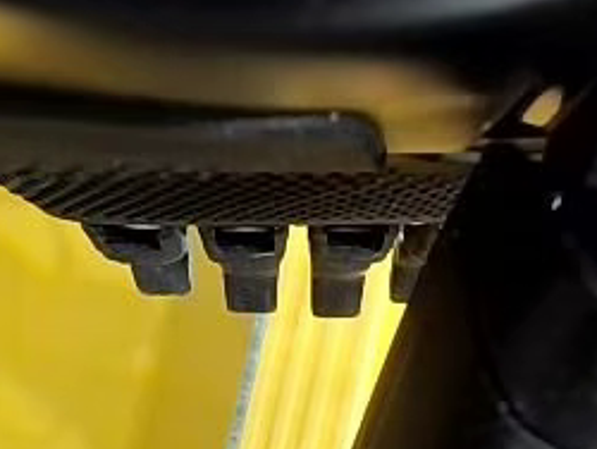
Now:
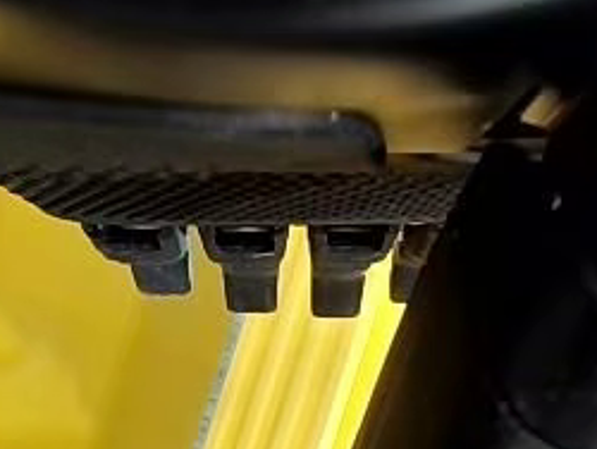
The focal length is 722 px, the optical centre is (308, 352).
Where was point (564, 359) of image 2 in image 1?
on the gripper
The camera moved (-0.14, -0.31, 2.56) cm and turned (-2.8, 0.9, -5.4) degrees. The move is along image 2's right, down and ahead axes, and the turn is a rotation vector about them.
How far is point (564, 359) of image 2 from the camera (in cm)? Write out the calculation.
Match in image 1: it moves with the camera, so can't triangulate
Depth ≈ 6.2 cm
